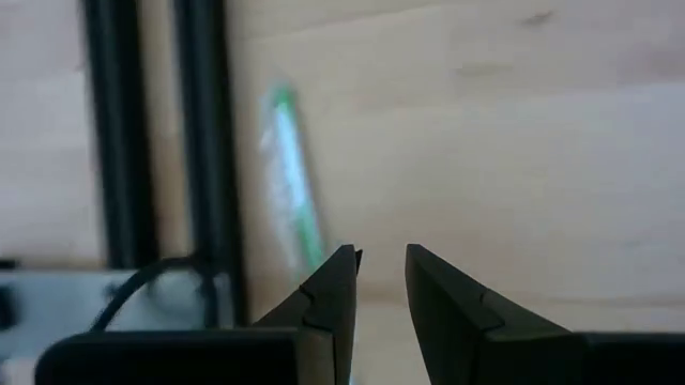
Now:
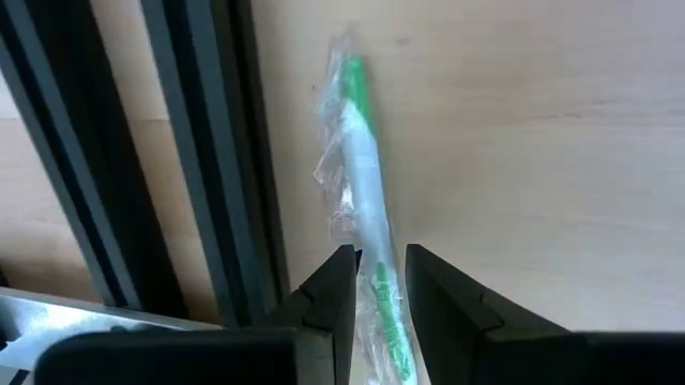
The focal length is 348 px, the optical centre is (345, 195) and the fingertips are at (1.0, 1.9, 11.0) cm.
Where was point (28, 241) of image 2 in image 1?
[52, 242]
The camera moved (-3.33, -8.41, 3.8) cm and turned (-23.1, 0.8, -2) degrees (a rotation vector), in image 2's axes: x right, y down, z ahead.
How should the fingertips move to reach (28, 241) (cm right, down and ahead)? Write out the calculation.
Same point in image 1: (52, 242)
Lens distortion: small
With the camera's turn undone = (52, 242) rotated by (23.1, -0.8, 2) degrees = (34, 88)
Shift in y = 88 - 241 = -153 px
Pixels from centre = 88 - 195 = -107 px
Depth = (focal length * move down - pixels from centre * move ahead) / shift = (348 * (-8.41) - (-107) * 3.8) / (-153) = (-2926.68 - (-406.6)) / (-153) = -2520.08 / (-153) = 16.5 cm
Right of the camera ≈ -15.3 cm
Down from the camera ≈ 2.2 cm
From the fingertips = (right, down, depth) - fingertips = (-15.3, 2.2, 16.5) - (1.0, 1.9, 11.0) = (-16.3, 0.3, 5.5) cm
Would the fingertips close on that exact spot? no
